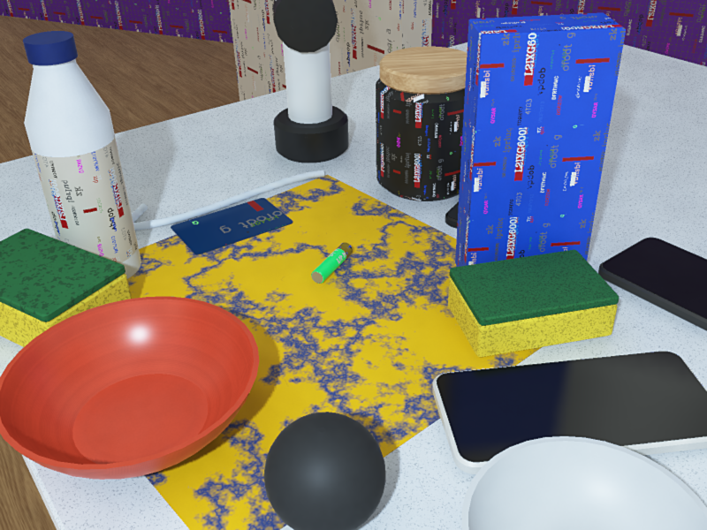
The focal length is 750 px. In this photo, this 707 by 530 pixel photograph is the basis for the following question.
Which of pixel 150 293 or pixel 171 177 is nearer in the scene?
pixel 150 293

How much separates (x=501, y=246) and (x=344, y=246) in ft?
0.388

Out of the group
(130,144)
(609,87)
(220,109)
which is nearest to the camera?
(609,87)

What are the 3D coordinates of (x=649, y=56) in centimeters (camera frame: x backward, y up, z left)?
(-94.9, 26.4, -37.4)

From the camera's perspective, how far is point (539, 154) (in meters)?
0.471

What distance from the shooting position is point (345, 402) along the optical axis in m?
0.433

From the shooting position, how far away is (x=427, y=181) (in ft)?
2.036

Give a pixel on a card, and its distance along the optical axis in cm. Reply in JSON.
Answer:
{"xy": [230, 225], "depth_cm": 60.8}

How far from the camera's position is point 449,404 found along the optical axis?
417mm

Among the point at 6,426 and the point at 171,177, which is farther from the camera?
the point at 171,177

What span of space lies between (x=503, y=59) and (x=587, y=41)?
49 mm

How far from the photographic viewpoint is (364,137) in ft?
2.478

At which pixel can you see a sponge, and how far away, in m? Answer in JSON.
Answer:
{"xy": [51, 283], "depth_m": 0.473}

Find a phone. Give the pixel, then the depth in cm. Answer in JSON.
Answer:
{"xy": [573, 405], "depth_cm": 41.4}

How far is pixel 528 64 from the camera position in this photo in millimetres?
439

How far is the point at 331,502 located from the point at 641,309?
27.8 cm

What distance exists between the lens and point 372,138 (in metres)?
0.753

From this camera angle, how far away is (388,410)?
42.6 centimetres

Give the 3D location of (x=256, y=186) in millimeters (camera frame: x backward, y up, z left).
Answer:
(-669, 70, 86)

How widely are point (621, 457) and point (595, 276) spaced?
0.151 m
